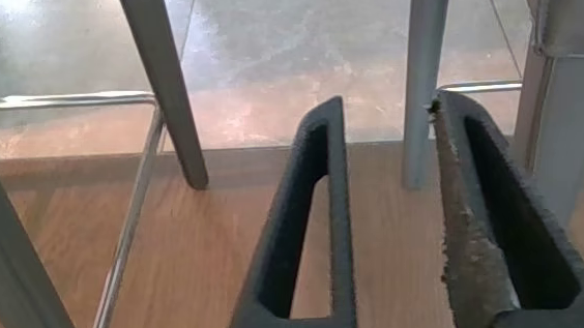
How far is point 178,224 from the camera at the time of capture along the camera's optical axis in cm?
93.8

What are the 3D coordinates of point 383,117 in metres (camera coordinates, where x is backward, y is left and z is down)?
(-1.051, -0.145, -0.073)

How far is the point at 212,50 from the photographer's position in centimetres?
121.3

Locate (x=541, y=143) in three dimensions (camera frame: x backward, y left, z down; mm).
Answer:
(-355, -136, -11)

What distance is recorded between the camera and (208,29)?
1.256m

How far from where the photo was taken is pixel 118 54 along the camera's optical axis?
1226 millimetres

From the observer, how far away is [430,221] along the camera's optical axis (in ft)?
2.965

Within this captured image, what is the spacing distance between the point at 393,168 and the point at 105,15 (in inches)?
26.93

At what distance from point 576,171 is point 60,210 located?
2.545 ft

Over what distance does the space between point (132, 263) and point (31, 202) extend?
8.00 inches

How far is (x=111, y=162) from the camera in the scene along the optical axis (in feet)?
3.379

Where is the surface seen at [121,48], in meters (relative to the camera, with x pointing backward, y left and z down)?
(-1.243, 0.311, -0.212)

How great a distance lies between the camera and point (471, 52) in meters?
1.152

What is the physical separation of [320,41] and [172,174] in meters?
0.384

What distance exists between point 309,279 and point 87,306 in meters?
0.278

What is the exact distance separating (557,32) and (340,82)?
82.0cm

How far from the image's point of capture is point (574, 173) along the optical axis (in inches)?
14.57

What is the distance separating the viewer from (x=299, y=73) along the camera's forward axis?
3.759ft
